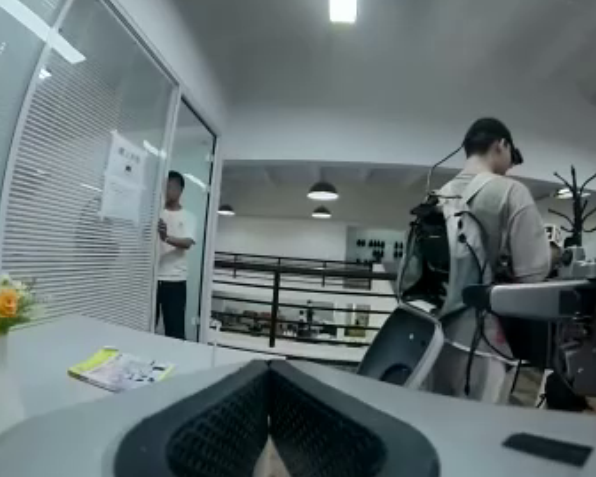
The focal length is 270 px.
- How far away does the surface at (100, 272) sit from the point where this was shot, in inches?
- 46.6 inches
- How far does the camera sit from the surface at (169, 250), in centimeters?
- 197.5 centimeters
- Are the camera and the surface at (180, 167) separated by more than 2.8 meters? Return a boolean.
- false
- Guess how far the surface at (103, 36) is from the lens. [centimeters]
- 95.8 centimeters
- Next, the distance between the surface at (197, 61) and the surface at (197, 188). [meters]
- 1.215 meters
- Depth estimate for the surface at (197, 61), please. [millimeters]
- 2022 millimeters
